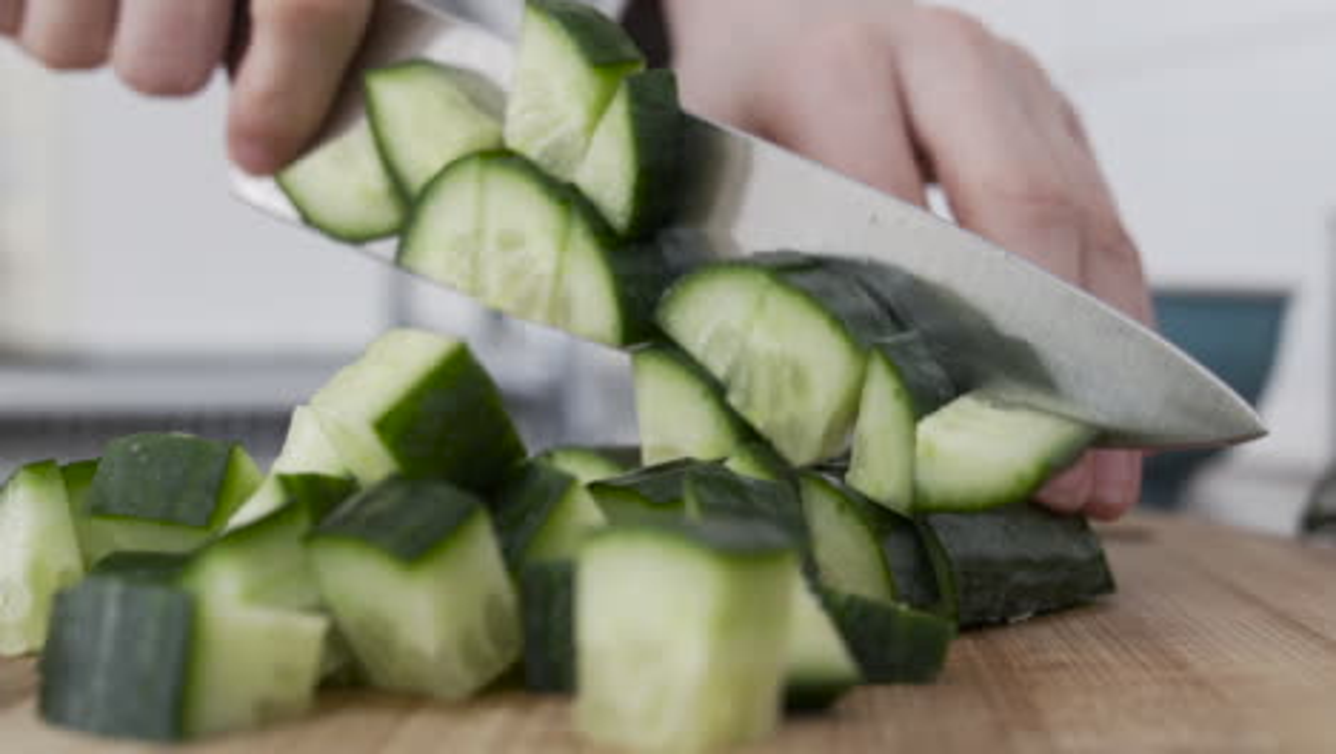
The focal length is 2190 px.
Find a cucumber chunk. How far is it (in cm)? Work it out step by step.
Pixel: (172, 661)
Opposite edges: (44, 658), (318, 666)
Apparent size = sqrt((318 - 44)^2 + (666 - 658)^2) = 274 px
Real size ≈ 3.6 cm
Distance from the camera = focal length * real size / apparent size = 2190 * 3.6 / 274 = 28.8 cm
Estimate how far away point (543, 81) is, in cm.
36.9
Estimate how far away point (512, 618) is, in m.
0.307
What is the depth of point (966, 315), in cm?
35.5
